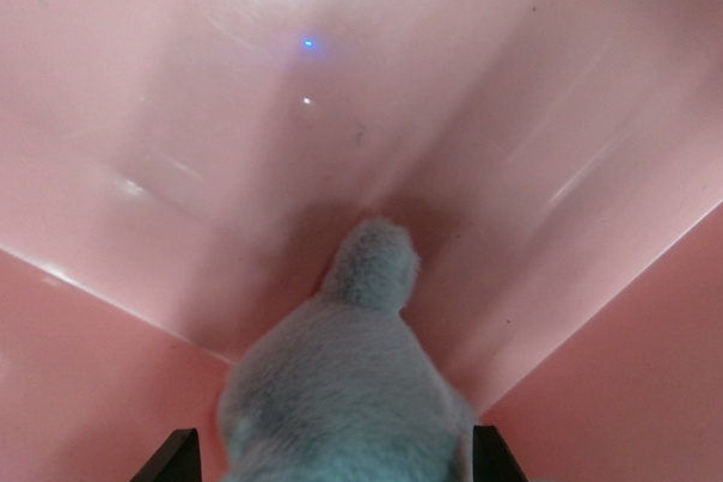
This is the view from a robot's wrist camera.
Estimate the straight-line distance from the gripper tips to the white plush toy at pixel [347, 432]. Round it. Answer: 0.04 m
